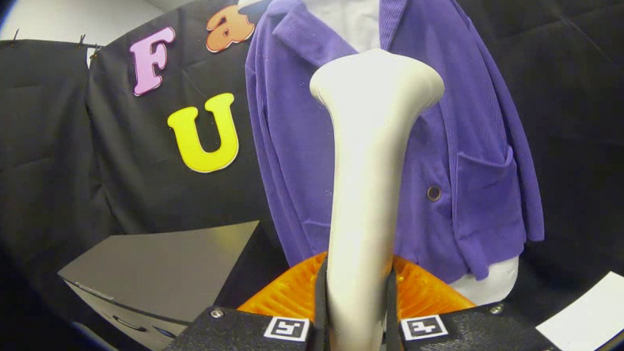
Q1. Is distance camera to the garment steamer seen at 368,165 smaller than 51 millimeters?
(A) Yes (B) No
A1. (B) No

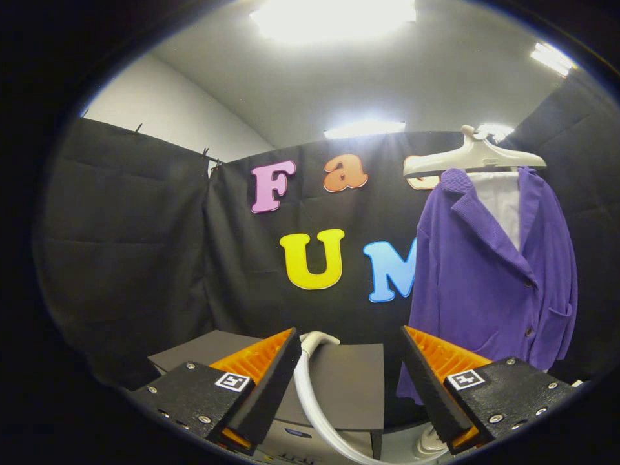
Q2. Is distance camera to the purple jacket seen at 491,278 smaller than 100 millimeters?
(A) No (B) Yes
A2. (A) No

